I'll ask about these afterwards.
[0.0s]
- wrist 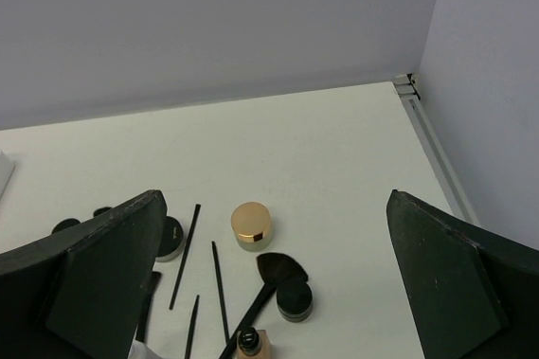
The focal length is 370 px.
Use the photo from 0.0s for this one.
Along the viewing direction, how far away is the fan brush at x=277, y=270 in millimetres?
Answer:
507 millimetres
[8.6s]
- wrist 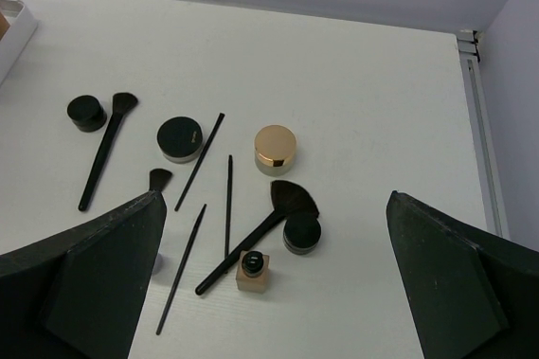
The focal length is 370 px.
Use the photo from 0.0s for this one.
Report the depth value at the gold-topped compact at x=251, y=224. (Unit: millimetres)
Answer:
512 millimetres
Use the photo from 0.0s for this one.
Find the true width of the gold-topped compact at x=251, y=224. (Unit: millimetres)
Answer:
53 millimetres
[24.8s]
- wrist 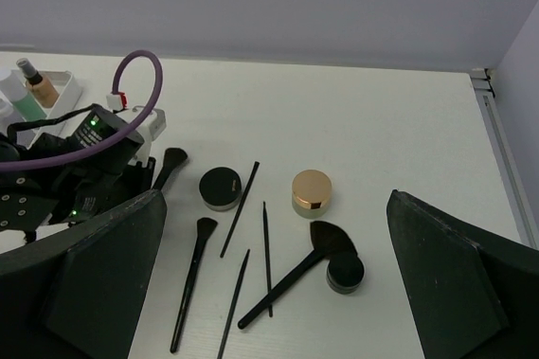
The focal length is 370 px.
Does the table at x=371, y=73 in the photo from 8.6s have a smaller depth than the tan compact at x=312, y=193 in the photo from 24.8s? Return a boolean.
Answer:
False
